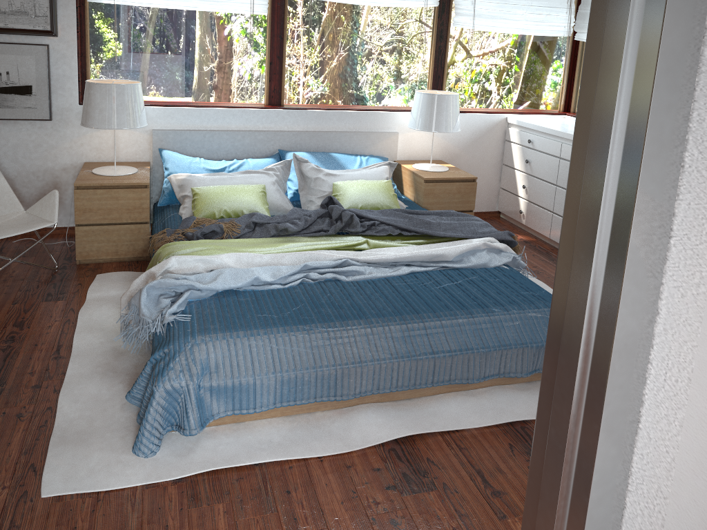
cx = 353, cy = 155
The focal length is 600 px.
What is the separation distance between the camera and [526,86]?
530 cm

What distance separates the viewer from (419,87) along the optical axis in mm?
4985

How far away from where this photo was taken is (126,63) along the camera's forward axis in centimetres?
425

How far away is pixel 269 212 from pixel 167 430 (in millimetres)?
1849

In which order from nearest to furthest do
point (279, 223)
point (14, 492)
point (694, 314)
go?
point (694, 314) < point (14, 492) < point (279, 223)

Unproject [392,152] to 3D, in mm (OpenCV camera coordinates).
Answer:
(313, -29, 4834)

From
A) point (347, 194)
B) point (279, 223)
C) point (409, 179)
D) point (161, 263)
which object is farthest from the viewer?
point (409, 179)

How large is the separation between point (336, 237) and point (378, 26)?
208cm

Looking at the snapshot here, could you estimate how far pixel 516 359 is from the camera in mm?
2607

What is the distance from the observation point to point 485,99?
5.20m

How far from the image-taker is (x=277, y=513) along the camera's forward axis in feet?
6.17

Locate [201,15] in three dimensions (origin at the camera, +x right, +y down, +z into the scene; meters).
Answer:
(-1.09, -1.01, 4.35)

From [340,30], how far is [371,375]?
2.95m

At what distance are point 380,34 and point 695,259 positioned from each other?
14.4ft

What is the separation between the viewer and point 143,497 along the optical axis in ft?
6.26

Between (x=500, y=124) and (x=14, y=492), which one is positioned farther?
(x=500, y=124)

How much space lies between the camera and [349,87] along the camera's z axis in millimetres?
4802

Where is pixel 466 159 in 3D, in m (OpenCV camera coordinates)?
(0.96, 0.03, 5.10)

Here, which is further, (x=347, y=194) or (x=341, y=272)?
(x=347, y=194)

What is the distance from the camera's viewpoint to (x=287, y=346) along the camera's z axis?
93.0 inches

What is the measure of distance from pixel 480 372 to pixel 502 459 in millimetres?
403

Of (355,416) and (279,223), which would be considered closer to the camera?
(355,416)

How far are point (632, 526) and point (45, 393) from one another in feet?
7.92
